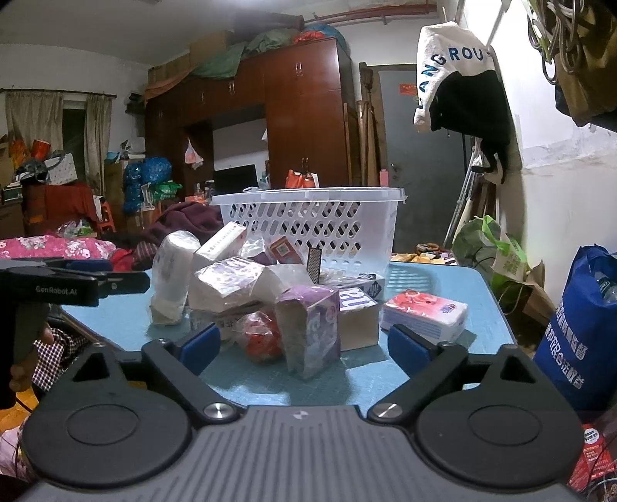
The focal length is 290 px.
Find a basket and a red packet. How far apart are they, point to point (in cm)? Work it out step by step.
Basket: at (309, 224), depth: about 37.3 cm
Red packet: at (258, 335), depth: about 21.2 cm
Offset in the image plane: about 11.0 cm
Depth offset = 37.3 - 21.2 = 16.1 cm
Straight-line distance = sqrt(offset in the image plane^2 + depth offset^2) = sqrt(11.0^2 + 16.1^2) = 19.5 cm
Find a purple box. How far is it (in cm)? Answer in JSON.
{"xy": [312, 332], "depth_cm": 18.8}
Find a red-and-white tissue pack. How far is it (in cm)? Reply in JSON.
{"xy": [424, 312], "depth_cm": 23.5}
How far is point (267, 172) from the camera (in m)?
3.009
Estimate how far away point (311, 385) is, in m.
0.194
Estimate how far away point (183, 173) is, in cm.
311.2
